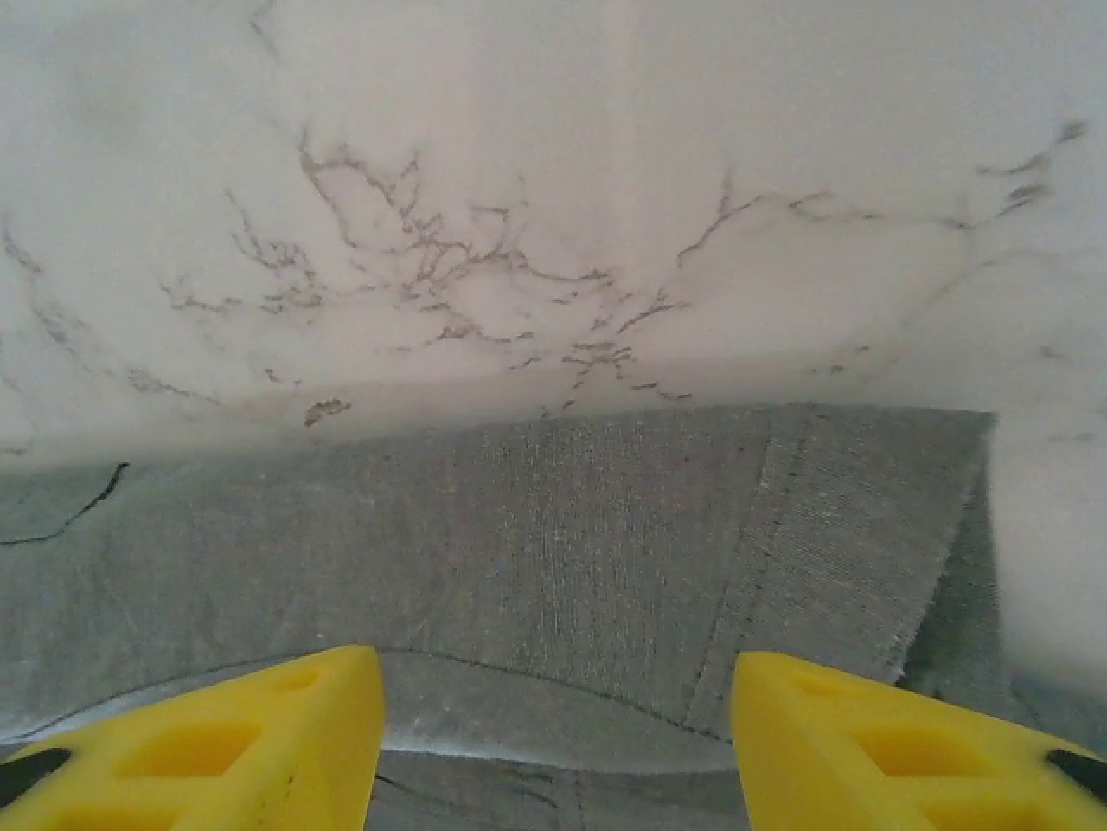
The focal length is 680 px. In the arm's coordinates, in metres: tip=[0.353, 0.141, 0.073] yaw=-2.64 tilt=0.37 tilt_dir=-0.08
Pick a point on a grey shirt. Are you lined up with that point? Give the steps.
Grey shirt: pixel (571, 554)
Going straight down, the gripper lands at: (630, 550)
Error right in the picture ≈ -0.013 m
Error up in the picture ≈ -0.002 m
Picture right, in the arm's axes = (cos(yaw), sin(yaw)) = (cos(-2.64), sin(-2.64)) = (-0.877, -0.481)
Picture up, in the arm's axes = (-sin(yaw), cos(yaw)) = (0.481, -0.877)
Move = error right × picture right + error up × picture up = -0.013 × (-0.877, -0.481) + (-0.002) × (0.481, -0.877) = (0.010, 0.008) m
New position = tip + move = (0.353, 0.141) + (0.010, 0.008) = (0.363, 0.149) m
Length of the move = √(0.010² + 0.008²) = 0.013 m
Lined up (within 0.02 m)? 0.013 < 0.02, so yes
